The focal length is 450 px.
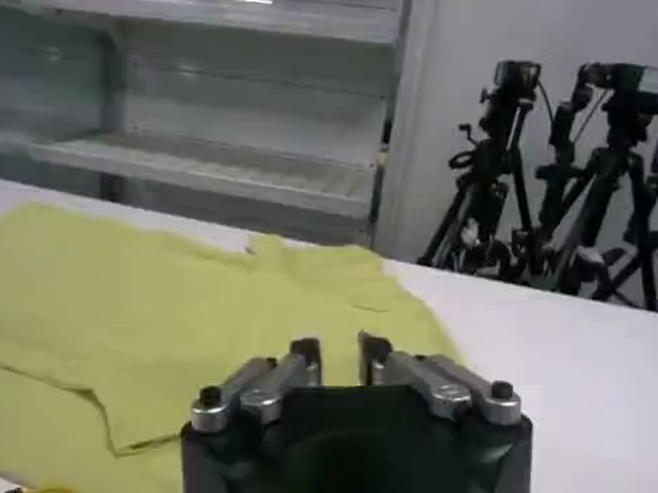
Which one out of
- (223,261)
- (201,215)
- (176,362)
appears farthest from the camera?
(201,215)

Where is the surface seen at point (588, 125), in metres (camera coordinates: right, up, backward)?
(0.661, 0.308, -1.123)

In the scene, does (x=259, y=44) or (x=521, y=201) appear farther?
(x=259, y=44)

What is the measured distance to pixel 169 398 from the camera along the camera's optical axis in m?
0.274

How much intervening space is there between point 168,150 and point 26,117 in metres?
0.349

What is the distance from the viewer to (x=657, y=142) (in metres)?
1.088

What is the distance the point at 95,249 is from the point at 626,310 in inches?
22.33

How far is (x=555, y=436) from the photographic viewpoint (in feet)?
0.928

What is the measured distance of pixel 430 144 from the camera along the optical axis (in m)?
1.391

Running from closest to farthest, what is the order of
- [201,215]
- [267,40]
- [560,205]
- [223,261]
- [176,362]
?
[176,362]
[223,261]
[560,205]
[267,40]
[201,215]

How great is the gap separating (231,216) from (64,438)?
1237 mm

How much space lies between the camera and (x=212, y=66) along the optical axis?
4.390 feet

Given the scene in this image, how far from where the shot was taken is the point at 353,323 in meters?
0.385

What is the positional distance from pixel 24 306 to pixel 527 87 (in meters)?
0.890

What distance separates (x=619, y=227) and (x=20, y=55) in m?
1.572

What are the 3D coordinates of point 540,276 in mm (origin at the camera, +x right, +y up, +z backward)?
(522, -74, -1087)

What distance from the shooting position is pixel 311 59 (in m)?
1.269

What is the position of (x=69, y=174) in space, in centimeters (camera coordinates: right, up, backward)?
(-77.2, 21.2, -131.5)

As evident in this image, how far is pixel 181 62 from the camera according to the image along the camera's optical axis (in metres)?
1.357

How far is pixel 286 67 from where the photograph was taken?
129.1 centimetres

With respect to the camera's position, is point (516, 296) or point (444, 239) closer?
point (516, 296)

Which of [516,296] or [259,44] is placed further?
[259,44]

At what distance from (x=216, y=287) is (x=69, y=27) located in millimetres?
1184
